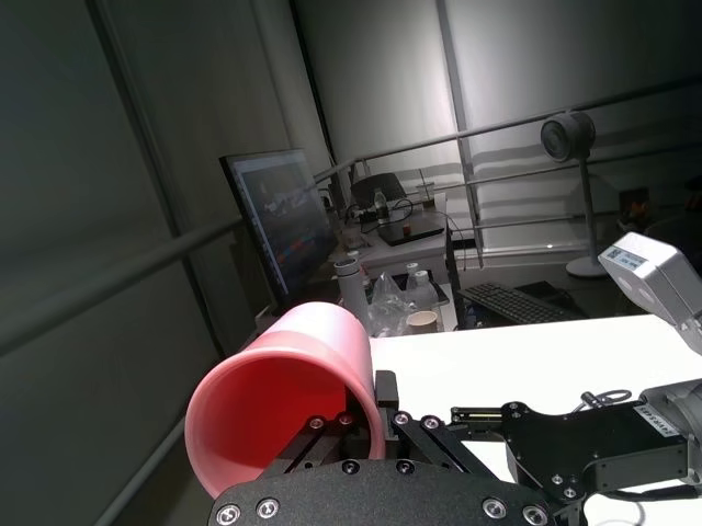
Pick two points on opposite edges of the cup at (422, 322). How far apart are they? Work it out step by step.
True span ≈ 6.9 cm
Edge pixels: (407, 322), (437, 322)
Apparent span = 437 - 407 = 30 px
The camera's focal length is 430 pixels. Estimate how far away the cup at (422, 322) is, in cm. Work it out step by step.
Depth = focal length · true span / apparent span = 430 · 6.9 / 30 = 98.9 cm
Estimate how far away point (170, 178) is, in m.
1.280
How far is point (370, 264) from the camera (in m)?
1.473
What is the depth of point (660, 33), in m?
2.391
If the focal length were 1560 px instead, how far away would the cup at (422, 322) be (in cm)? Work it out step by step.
Depth = focal length · true span / apparent span = 1560 · 6.9 / 30 = 358.8 cm
